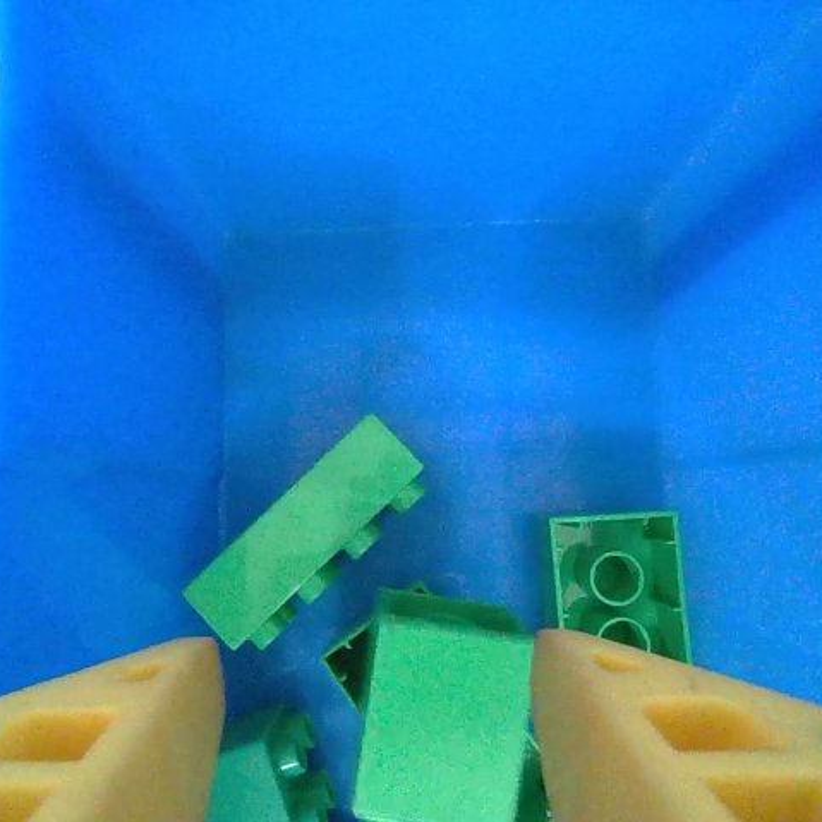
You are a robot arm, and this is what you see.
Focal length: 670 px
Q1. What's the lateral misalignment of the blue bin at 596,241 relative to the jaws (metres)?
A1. Should be 0.06 m to the right.

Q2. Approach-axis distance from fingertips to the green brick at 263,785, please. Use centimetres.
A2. 3 cm in the pointing direction.

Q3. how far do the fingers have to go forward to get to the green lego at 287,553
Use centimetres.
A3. That'd be 6 cm.

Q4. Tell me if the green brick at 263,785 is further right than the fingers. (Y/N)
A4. N

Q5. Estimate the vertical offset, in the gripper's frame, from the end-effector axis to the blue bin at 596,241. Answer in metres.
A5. In the gripper's own frame, the vertical correction needed to align with the blue bin at 596,241 is 0.03 m up.

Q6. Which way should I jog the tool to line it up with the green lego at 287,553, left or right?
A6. Left, as far as I can tell.

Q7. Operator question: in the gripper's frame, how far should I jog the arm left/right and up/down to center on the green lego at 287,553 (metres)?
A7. In the end effector's frame, pointing the fingers straight at the green lego at 287,553 calls for a shift of 0.02 m to the left and 0.03 m down.

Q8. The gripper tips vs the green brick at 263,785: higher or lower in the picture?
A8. In the picture, the gripper tips appear higher than the green brick at 263,785.

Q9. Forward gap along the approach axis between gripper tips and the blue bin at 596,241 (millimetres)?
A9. 127 mm forward.

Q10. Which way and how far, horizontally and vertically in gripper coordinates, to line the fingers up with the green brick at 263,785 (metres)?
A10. It's 0.03 m to the left and 0.07 m down.

